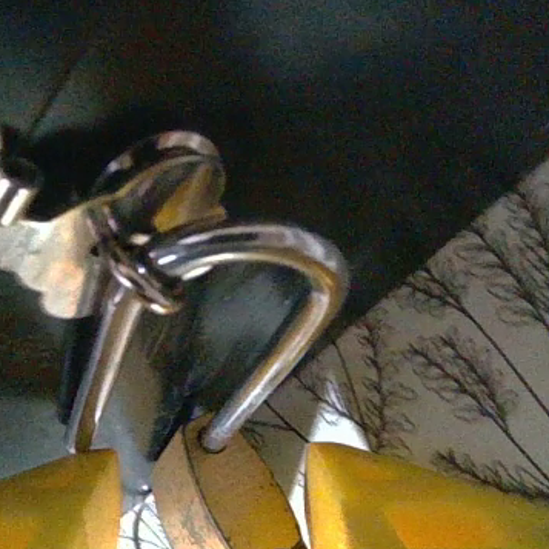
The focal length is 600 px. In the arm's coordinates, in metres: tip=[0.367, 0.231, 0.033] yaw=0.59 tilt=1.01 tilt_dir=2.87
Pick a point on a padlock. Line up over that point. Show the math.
Padlock: at (232, 522)
Where the gripper would land: (277, 466)
Error right in the picture ≈ -0.002 m
Error up in the picture ≈ -0.008 m
Picture right, in the arm's axes = (cos(yaw), sin(yaw)) = (cos(0.59), sin(0.59)) = (0.831, 0.556)
Picture up, in the arm's axes = (-sin(yaw), cos(yaw)) = (-0.556, 0.831)
Move = error right × picture right + error up × picture up = -0.002 × (0.831, 0.556) + (-0.008) × (-0.556, 0.831) = (0.003, -0.008) m
Goal = tip + move = (0.367, 0.231) + (0.003, -0.008) = (0.370, 0.223) m
Distance to move = √(0.003² + (-0.008)²) = 0.009 m
Already lined up (within 0.02 m)? 0.009 < 0.02, so yes
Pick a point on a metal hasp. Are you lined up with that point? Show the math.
Metal hasp: at (39, 240)
Where the gripper would land: (277, 466)
Error right in the picture ≈ 0.019 m (measured parallel to the ground, though from here the point appears left of the landing spot)
Error up in the picture ≈ 0.025 m
Picture right, in the arm's axes = (cos(yaw), sin(yaw)) = (cos(0.59), sin(0.59)) = (0.831, 0.556)
Picture up, in the arm's axes = (-sin(yaw), cos(yaw)) = (-0.556, 0.831)
Move = error right × picture right + error up × picture up = 0.019 × (0.831, 0.556) + 0.025 × (-0.556, 0.831) = (0.002, 0.031) m
Goal = tip + move = (0.367, 0.231) + (0.002, 0.031) = (0.369, 0.262) m
Distance to move = √(0.002² + 0.031²) = 0.031 m
Lined up (within 0.02 m)? 0.031 ≥ 0.02, so no
